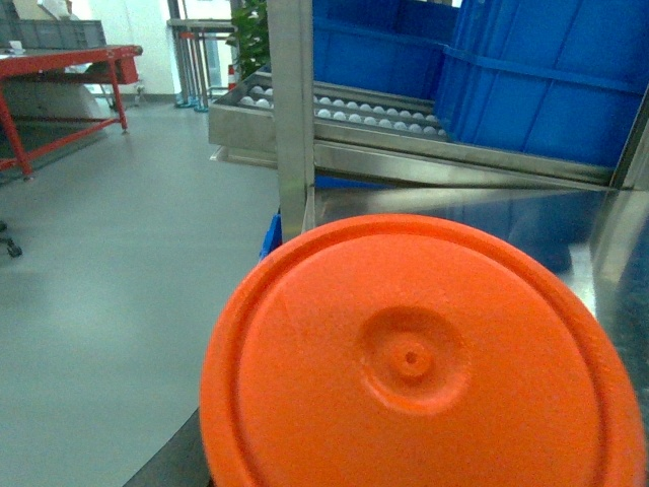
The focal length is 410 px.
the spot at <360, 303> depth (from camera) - 7.8 centimeters
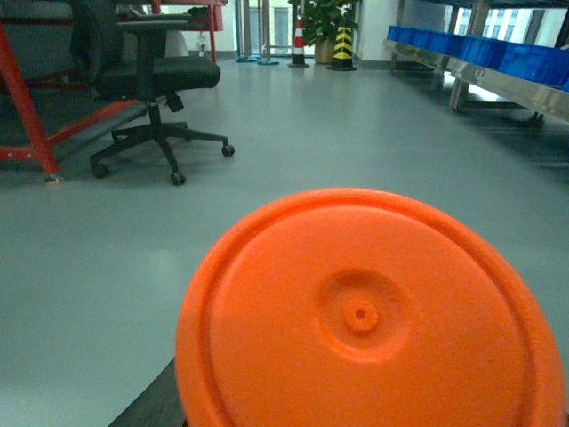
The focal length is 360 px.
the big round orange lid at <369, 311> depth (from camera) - 7.4 centimeters
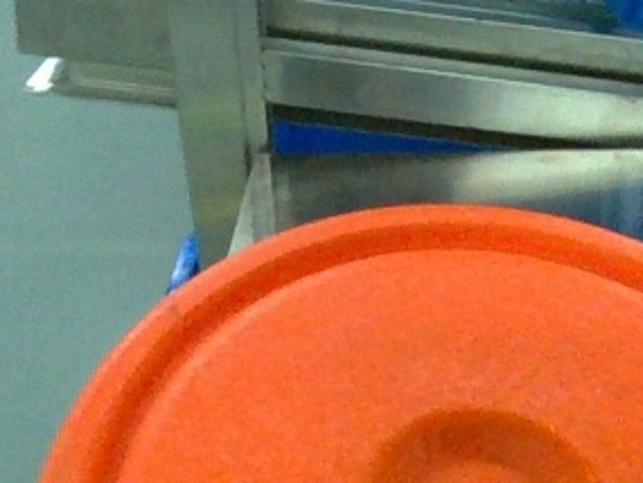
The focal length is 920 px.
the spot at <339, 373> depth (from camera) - 8.2 centimeters
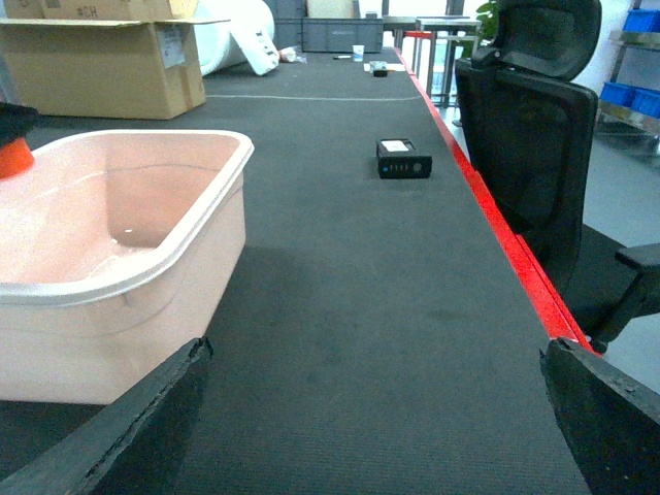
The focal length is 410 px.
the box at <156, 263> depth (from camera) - 25.7 centimeters
